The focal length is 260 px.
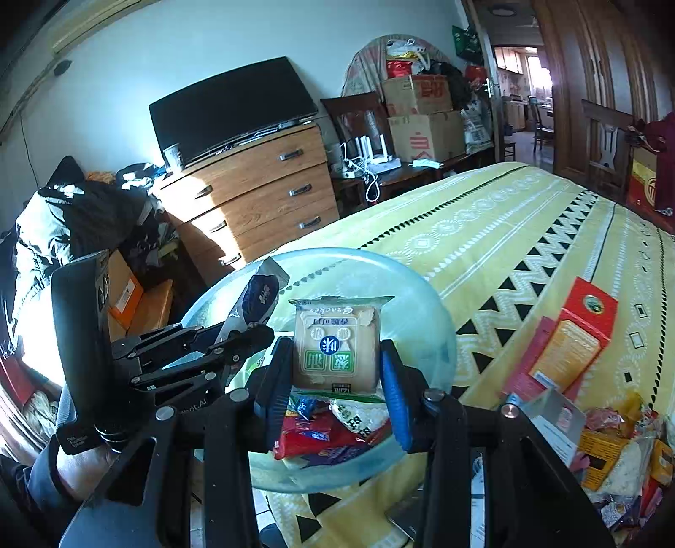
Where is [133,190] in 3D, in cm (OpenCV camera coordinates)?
(-95.1, -42.0, 87.6)

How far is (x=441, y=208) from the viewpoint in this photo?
2.251ft

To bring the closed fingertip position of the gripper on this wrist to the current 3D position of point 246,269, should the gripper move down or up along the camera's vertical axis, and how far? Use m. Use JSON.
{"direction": "up", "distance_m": 0.054}

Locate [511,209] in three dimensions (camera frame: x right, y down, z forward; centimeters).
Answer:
(51.4, -20.9, 61.4)

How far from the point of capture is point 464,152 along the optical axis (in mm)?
1484

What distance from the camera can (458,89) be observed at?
135.1 cm

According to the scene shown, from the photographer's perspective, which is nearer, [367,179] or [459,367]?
[459,367]

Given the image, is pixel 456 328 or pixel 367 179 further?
pixel 367 179

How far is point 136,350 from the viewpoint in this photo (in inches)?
5.95

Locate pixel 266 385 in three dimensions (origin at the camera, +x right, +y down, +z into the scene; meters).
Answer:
(-0.024, 0.036, 0.081)

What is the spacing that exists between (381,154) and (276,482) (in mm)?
1574

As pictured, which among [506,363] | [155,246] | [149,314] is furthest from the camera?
[155,246]

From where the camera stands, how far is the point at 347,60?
123.5 cm

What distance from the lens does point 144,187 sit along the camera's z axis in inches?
35.61

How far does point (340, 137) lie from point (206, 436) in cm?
165.0

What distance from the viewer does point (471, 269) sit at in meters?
0.475

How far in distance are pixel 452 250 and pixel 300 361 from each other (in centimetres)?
51.0

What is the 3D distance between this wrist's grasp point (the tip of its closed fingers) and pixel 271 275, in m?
0.109

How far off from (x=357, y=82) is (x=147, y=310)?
173.0 centimetres

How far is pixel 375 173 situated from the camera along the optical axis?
4.424 ft

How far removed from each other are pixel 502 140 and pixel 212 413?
238.5cm

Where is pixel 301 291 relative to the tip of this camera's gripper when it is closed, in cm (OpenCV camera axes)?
(-7.1, -1.6, 38.1)

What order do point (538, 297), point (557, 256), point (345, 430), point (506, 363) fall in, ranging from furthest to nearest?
point (557, 256) → point (538, 297) → point (506, 363) → point (345, 430)

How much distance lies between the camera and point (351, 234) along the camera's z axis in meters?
0.655

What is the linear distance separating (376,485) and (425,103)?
1.727 meters

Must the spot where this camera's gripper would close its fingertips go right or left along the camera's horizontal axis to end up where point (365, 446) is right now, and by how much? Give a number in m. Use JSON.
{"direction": "right", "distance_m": 0.032}

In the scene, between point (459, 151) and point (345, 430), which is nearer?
point (345, 430)
